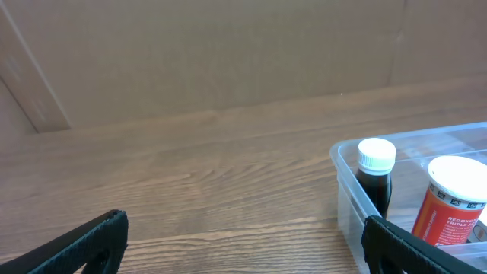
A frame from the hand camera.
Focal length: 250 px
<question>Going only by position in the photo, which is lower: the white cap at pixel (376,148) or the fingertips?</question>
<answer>The fingertips</answer>
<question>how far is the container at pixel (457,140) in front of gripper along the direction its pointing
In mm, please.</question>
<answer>158 millimetres</answer>
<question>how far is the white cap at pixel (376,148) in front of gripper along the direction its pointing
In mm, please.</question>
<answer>116 millimetres</answer>
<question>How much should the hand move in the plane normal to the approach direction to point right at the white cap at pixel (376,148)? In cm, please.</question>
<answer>Right 11.4 centimetres and down 2.9 centimetres</answer>
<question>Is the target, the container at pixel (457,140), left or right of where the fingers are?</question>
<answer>Right</answer>
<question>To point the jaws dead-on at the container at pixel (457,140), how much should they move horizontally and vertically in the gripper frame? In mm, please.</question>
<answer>Right 223 millimetres and down 43 millimetres</answer>
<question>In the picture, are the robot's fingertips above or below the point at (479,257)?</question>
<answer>Above</answer>
